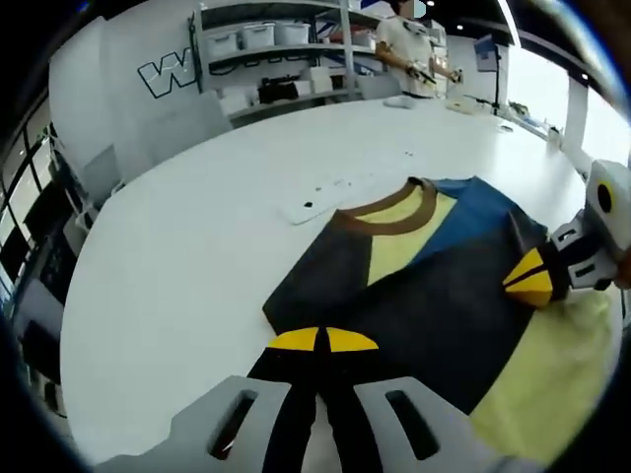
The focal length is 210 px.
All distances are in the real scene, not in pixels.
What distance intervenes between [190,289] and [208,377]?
0.09 meters

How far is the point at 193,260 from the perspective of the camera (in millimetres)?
192

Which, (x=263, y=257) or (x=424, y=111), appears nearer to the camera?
(x=263, y=257)

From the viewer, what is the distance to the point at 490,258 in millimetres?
149

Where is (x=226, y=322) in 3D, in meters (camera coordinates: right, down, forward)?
(-0.073, 0.067, 0.141)

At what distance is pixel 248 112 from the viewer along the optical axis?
1.47 metres

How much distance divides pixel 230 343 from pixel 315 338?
0.08 m

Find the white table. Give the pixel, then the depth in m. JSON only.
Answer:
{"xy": [187, 255], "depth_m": 0.198}

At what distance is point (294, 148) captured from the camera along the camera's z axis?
15.27 inches

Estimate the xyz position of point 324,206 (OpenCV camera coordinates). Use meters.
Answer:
(0.005, -0.034, 0.234)

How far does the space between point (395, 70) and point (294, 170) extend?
132.1 centimetres

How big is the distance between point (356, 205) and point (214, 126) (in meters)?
0.97

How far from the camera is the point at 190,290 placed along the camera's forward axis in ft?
0.54

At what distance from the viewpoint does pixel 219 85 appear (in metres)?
1.59

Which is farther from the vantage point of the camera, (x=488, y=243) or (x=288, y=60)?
(x=288, y=60)

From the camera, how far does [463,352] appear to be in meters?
0.10

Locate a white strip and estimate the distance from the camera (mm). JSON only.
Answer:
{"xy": [334, 193], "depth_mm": 252}

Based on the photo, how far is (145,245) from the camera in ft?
0.72

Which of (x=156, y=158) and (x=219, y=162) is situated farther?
(x=156, y=158)
